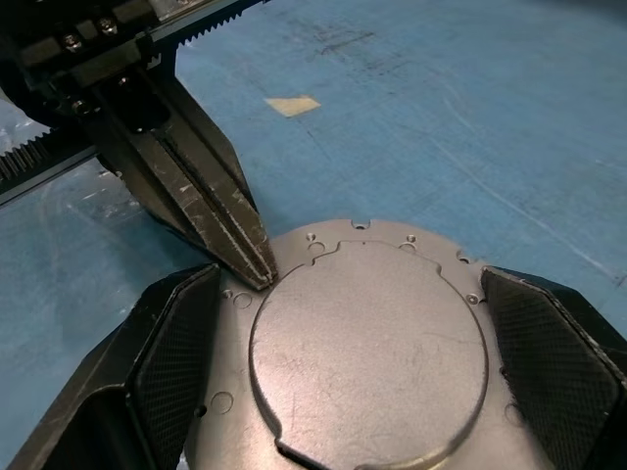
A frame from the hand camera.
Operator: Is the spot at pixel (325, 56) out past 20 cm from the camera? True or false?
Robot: true
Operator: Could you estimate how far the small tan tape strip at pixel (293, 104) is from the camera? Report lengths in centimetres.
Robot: It's 24.2 cm away.
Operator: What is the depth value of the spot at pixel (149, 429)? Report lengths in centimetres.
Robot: 6.0 cm.
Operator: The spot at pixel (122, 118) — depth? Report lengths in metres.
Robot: Looks like 0.110 m.
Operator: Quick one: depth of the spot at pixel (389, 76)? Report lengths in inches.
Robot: It's about 10.3 in away.
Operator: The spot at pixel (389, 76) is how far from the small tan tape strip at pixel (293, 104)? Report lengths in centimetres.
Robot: It's about 7.2 cm.
